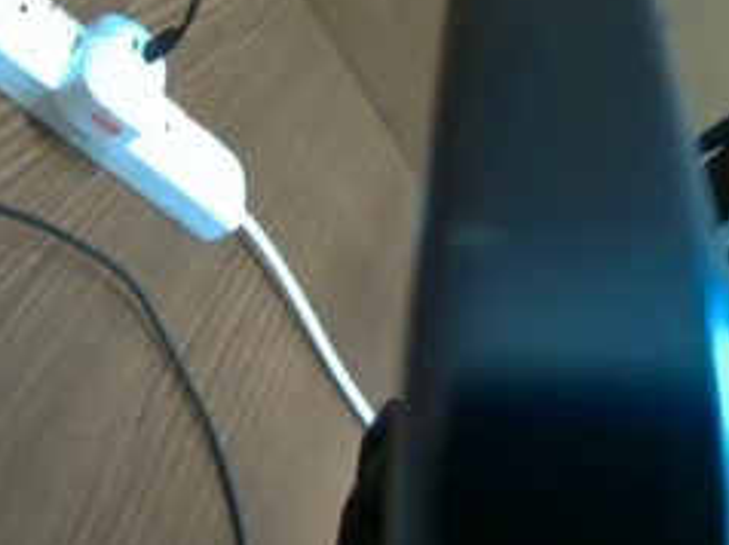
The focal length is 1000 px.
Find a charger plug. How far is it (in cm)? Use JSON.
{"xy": [75, 75], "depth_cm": 52.0}
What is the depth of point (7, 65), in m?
0.51
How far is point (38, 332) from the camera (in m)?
0.48
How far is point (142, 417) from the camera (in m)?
0.52
